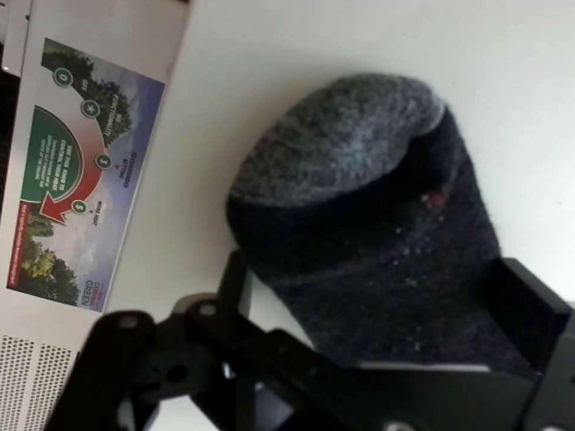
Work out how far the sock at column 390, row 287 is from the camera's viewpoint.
137 mm.
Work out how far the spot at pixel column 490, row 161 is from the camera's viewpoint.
131 mm.
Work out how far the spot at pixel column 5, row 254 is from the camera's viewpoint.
335 mm.
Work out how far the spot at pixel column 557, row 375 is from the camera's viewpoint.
85 mm.
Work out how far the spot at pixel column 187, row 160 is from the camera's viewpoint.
127 mm.
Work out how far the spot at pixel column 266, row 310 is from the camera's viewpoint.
154 mm.
